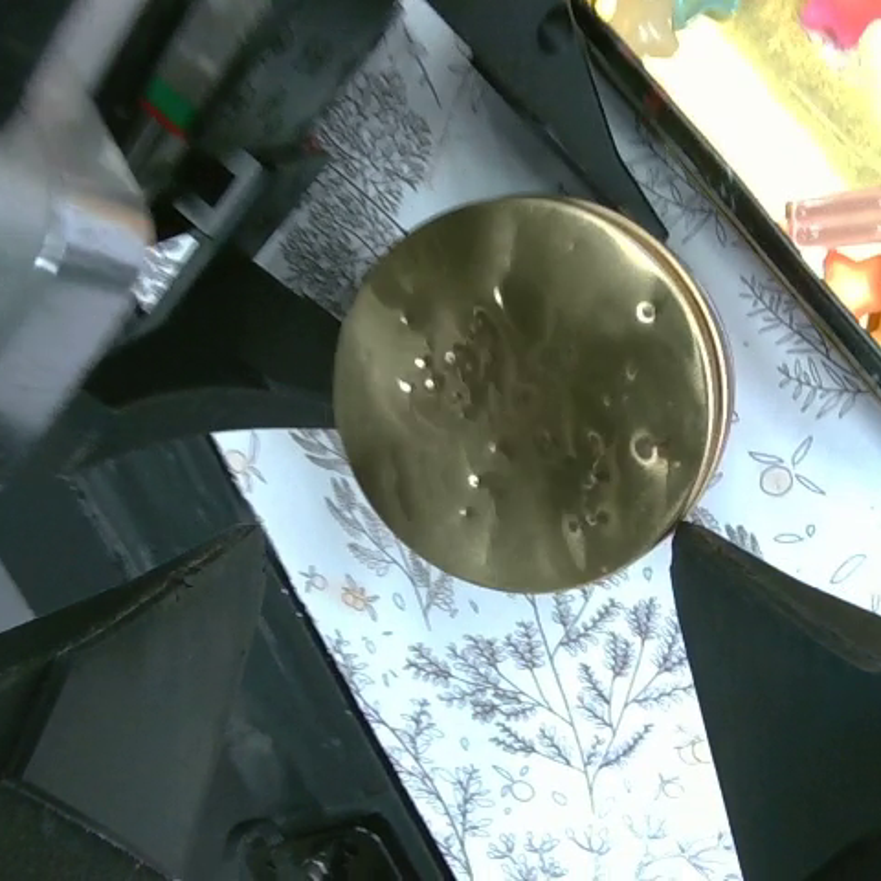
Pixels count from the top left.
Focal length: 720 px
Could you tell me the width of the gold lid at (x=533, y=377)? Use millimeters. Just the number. 80
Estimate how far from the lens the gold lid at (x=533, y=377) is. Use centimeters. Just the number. 14.6
